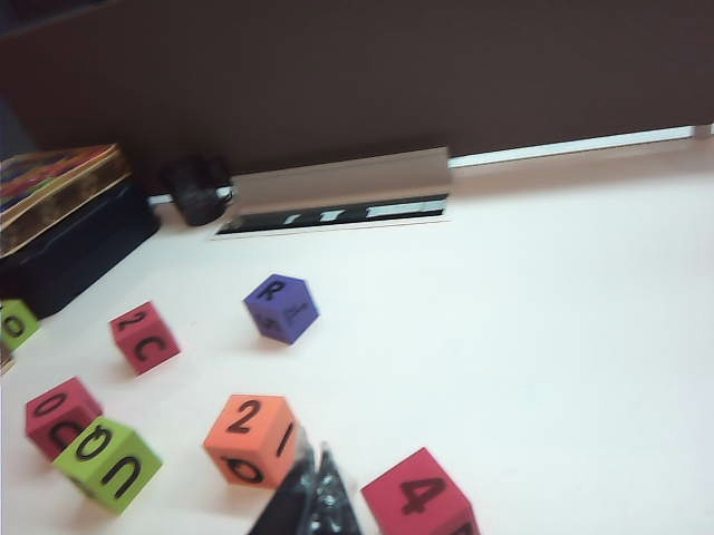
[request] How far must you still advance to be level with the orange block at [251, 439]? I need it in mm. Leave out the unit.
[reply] 192
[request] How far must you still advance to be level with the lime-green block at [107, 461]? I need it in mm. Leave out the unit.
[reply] 197
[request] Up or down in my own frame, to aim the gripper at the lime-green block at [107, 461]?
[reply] down
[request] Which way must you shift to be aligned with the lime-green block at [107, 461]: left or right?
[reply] left
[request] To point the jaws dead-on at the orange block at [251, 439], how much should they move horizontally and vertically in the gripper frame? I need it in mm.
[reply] left 79, down 227
